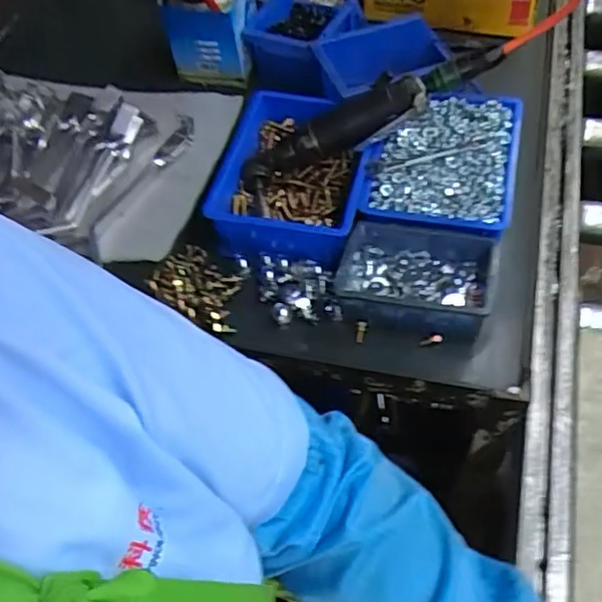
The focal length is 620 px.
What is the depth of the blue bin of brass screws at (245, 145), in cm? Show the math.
Endpoints: (279, 92), (280, 256)
True size ≈ 17.7 cm
Size in the image = sqrt((280 - 279)^2 + (256 - 92)^2) = 164 px
Distance = focal length * true size / size in the image = 620 * 17.7 / 164 = 66.9 cm
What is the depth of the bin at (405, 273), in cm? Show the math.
Endpoints: (334, 274), (492, 295)
True size ≈ 15.5 cm
Size in the image = sqrt((492 - 334)^2 + (295 - 274)^2) = 159 px
Distance = focal length * true size / size in the image = 620 * 15.5 / 159 = 60.4 cm
